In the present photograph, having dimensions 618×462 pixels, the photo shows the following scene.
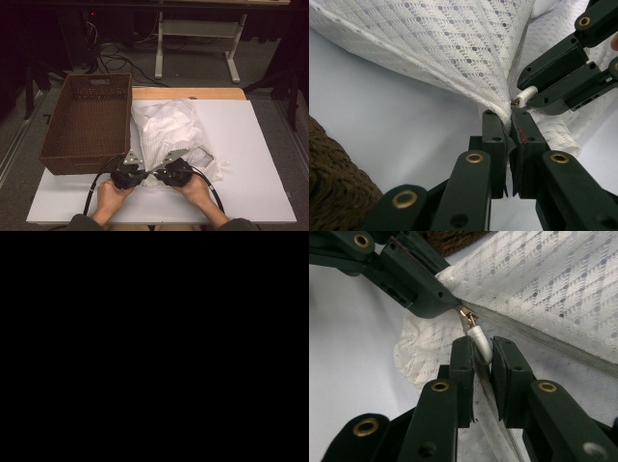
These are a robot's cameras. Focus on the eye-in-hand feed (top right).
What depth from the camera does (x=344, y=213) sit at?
0.276 ft

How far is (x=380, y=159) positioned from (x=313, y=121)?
4.2cm

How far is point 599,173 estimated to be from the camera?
135 mm

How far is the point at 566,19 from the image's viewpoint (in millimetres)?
179

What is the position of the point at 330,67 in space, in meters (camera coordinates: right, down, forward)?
(-0.093, -0.034, 0.157)

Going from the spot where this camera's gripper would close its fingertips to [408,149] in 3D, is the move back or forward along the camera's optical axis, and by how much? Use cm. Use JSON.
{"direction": "forward", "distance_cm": 2.3}

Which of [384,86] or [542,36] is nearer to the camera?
[384,86]

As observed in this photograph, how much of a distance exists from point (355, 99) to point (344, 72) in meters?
0.024

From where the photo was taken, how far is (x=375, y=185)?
0.377ft

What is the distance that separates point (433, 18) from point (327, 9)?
0.060 m

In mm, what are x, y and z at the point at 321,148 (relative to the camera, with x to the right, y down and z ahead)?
(-60, 14, 94)

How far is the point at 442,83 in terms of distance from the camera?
9.1 centimetres

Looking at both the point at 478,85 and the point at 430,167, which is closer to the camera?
the point at 478,85

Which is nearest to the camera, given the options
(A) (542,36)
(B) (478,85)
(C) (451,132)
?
(B) (478,85)

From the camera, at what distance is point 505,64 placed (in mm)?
97

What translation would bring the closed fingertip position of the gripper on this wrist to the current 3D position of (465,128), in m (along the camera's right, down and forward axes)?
(-0.019, 0.001, 0.031)

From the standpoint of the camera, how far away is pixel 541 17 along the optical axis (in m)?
0.179

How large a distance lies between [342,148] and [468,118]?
0.248ft

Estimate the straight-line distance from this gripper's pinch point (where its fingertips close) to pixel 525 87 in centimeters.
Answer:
3.1

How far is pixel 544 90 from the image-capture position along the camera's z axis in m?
0.122

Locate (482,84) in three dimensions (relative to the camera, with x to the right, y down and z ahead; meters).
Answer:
(0.008, -0.013, 0.086)

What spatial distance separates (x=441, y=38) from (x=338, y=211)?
0.250 feet

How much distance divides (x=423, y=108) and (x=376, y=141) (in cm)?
3.6

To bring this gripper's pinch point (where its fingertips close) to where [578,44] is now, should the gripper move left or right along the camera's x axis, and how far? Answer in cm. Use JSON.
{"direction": "right", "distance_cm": 4.3}

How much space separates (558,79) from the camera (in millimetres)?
121

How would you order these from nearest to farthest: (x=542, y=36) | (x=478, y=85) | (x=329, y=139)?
(x=478, y=85) < (x=329, y=139) < (x=542, y=36)
